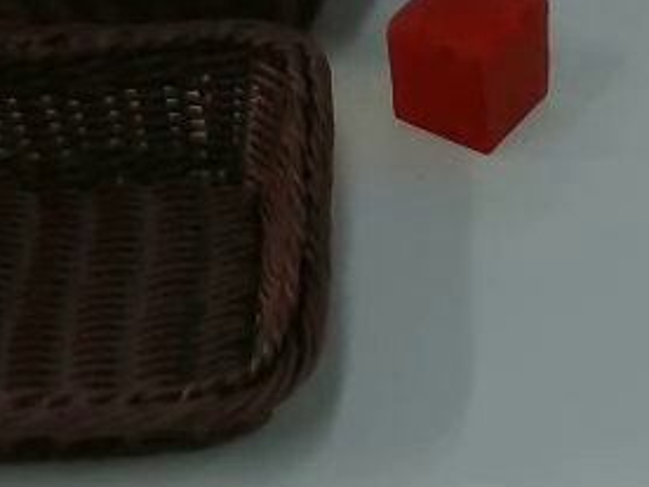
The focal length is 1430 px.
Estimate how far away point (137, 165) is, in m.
0.570
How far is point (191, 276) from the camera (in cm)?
53.5
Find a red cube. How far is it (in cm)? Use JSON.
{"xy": [469, 55], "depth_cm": 55.8}
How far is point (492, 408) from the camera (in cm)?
50.4
